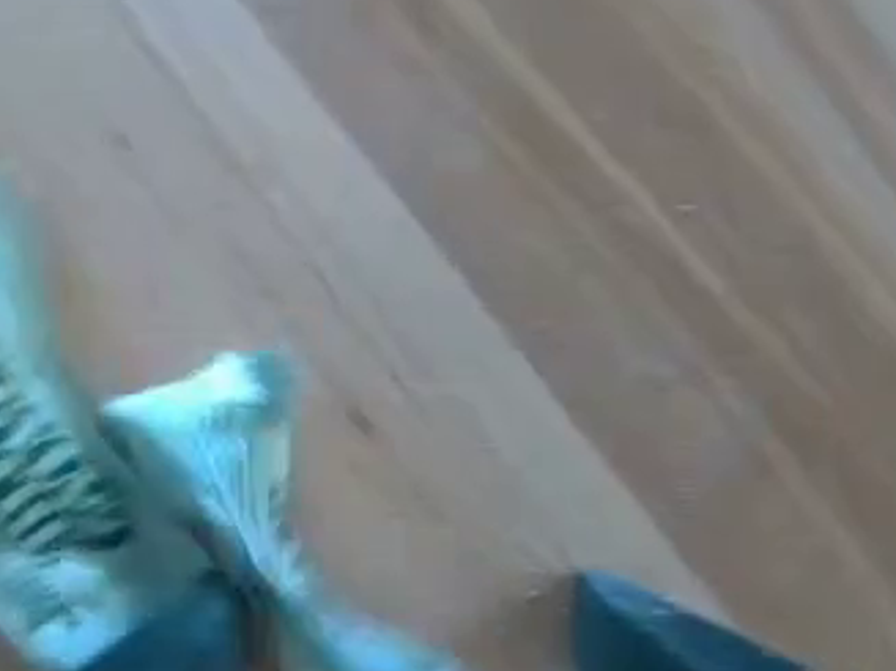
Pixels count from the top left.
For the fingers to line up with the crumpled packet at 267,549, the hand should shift 19 mm to the left.
